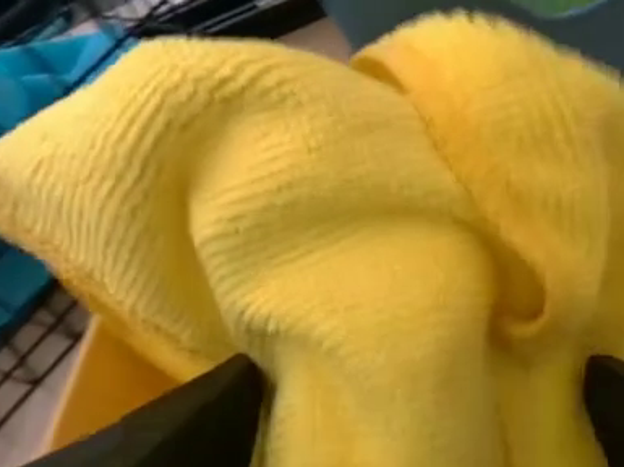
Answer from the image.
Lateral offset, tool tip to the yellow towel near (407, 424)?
Estimate: 0.6 centimeters left.
